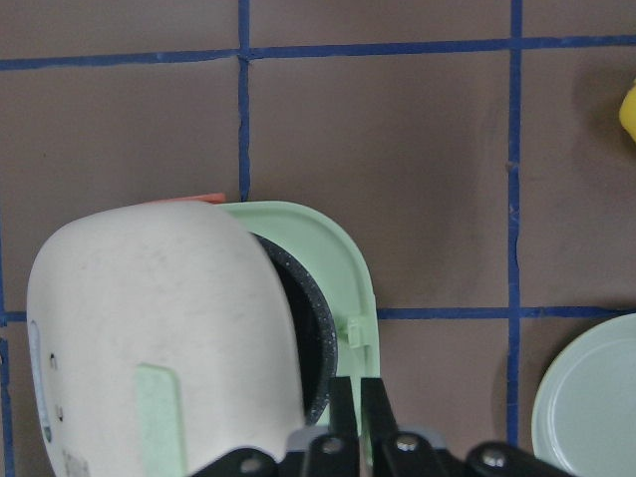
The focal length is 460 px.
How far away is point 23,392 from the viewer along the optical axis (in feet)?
1.48

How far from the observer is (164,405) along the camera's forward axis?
21.1 centimetres

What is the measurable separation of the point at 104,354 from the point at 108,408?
0.03 m

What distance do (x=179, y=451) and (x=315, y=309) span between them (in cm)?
9.6

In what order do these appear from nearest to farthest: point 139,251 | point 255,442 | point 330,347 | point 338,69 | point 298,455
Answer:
point 298,455 < point 255,442 < point 139,251 < point 330,347 < point 338,69

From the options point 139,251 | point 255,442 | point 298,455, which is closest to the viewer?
point 298,455

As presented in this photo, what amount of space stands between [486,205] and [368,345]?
217mm

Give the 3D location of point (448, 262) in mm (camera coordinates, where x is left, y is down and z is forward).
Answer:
(-119, 22, 420)

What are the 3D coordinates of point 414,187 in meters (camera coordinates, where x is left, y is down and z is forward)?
(-0.088, -0.047, 0.419)

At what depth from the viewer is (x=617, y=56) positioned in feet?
1.31

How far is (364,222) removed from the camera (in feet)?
1.39

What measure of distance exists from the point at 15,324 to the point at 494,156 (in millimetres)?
481

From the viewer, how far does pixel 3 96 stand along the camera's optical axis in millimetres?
441

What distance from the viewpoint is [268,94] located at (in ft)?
1.39

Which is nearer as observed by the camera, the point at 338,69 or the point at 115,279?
the point at 115,279

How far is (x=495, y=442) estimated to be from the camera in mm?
110

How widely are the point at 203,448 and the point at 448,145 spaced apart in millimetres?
323

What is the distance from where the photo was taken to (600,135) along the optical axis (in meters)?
0.40

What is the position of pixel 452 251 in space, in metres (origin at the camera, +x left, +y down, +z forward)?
(-0.122, 0.012, 0.419)

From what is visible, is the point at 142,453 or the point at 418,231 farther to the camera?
the point at 418,231

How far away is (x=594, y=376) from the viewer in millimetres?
407

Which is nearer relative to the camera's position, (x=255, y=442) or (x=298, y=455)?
(x=298, y=455)

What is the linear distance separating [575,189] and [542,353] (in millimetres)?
152
